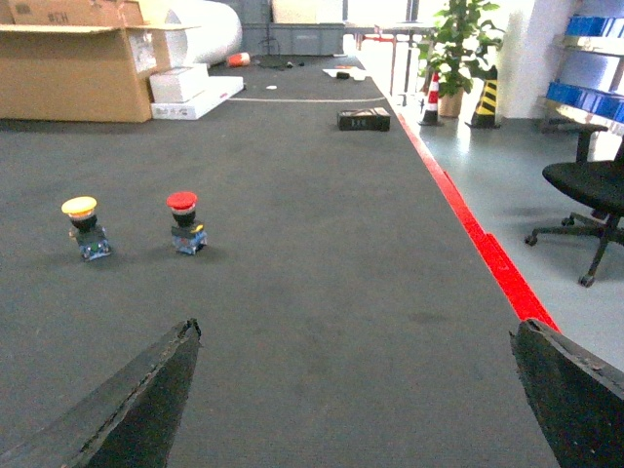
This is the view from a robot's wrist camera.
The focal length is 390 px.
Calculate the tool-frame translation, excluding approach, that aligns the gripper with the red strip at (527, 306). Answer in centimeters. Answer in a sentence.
Shift 23.0 cm right and 22.1 cm down.

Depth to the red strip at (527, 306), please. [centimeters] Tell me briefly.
Maybe 45.2 cm.

